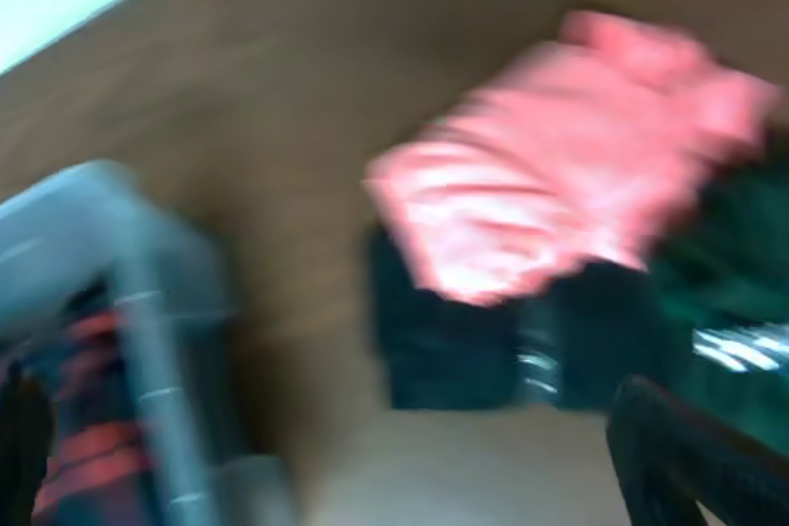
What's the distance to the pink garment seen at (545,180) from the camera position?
33.2 cm

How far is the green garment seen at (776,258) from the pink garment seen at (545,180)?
11.6 cm

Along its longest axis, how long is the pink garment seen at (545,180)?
22.9 cm

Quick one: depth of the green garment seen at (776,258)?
26.8 cm

